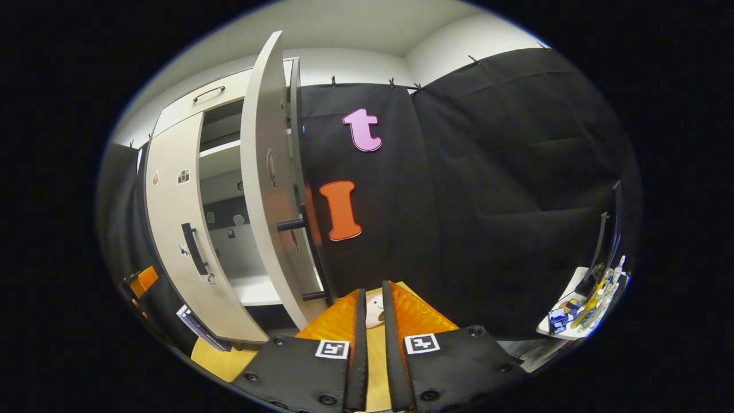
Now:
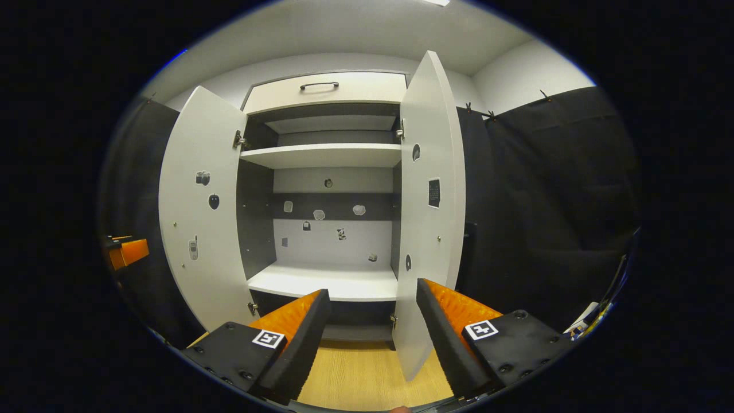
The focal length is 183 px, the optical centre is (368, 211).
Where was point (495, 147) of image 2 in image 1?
[424, 118]
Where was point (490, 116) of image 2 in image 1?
[416, 88]
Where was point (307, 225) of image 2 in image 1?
[231, 232]
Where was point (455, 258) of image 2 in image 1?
[271, 254]
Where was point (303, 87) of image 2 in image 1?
[195, 99]
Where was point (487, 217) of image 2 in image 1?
[426, 191]
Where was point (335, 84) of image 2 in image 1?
[221, 88]
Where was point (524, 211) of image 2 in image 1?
[465, 178]
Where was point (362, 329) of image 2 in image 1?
hidden
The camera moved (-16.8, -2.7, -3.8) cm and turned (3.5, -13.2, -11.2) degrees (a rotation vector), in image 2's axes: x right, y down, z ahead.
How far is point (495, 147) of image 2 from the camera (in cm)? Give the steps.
Match in image 1: (424, 118)
Lens distortion: too large to triangulate
Depth ≈ 101.7 cm
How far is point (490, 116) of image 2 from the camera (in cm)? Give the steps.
Match in image 1: (416, 88)
Lens distortion: too large to triangulate
Depth ≈ 103.0 cm
